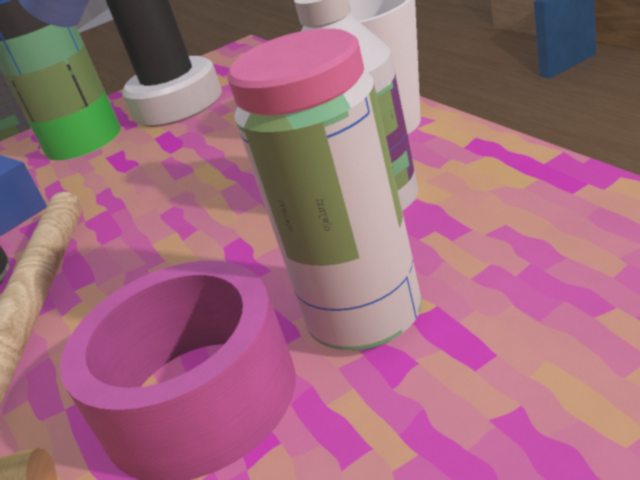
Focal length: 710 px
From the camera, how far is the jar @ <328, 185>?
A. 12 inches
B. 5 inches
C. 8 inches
A. 12 inches
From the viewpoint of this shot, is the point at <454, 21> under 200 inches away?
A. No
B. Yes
B. Yes
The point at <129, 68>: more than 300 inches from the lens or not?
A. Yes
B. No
B. No
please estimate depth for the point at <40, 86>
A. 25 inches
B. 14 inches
A. 25 inches
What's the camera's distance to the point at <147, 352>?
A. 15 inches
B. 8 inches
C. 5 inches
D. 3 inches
A. 15 inches
